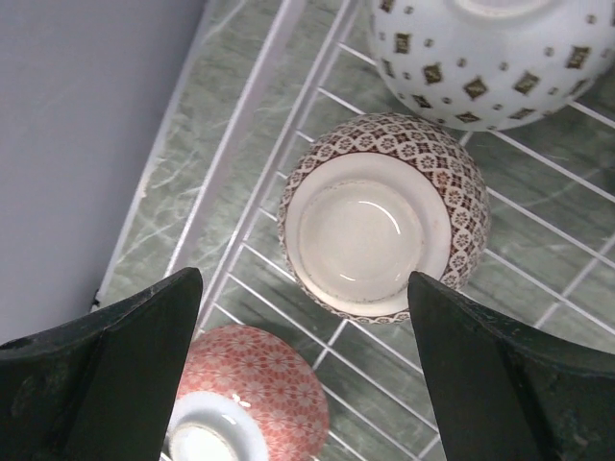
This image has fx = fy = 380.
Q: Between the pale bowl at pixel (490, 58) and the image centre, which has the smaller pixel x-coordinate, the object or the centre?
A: the centre
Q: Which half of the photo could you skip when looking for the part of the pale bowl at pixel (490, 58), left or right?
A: left
